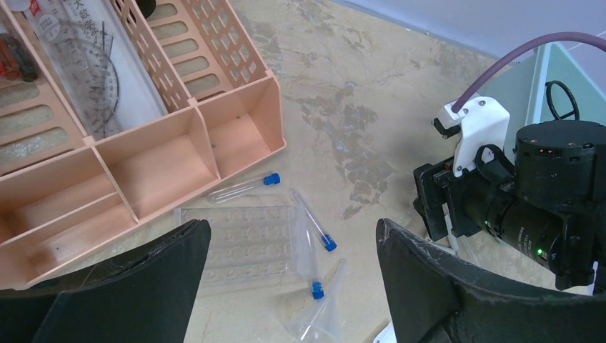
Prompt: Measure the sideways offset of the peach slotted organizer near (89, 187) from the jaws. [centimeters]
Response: Probably 18.9 cm left.

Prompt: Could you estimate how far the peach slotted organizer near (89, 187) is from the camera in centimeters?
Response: About 27.4 cm.

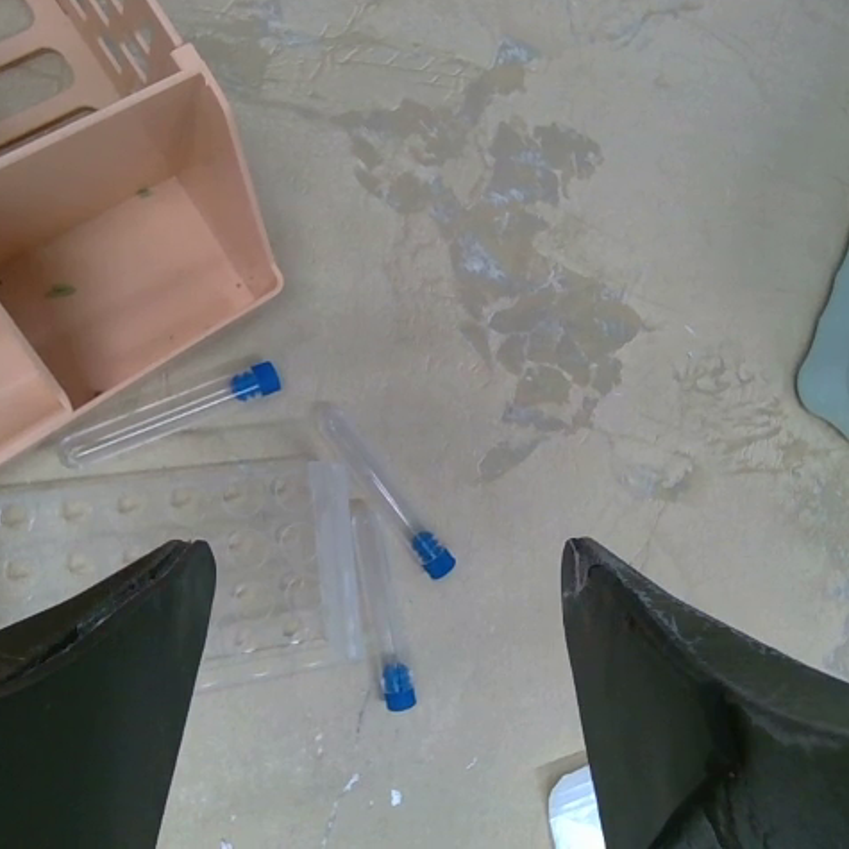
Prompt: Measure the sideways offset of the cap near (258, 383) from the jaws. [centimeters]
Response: Probably 5.6 cm left.

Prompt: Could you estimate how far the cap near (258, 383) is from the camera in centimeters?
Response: About 29.7 cm.

